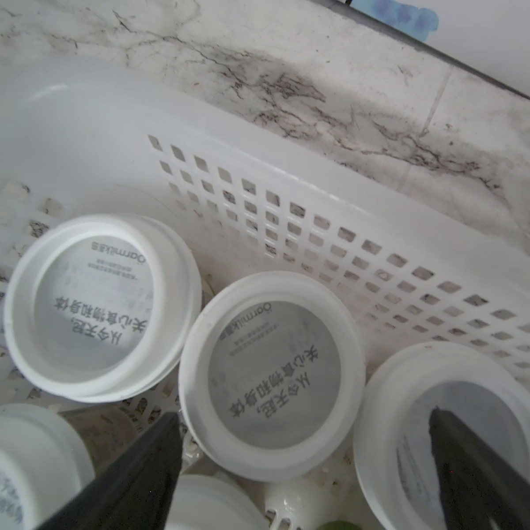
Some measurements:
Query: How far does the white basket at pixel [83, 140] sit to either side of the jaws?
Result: It's 8.1 cm left.
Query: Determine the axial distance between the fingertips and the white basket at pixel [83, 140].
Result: Approximately 5.3 cm.
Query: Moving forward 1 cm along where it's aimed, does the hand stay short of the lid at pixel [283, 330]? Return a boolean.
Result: True
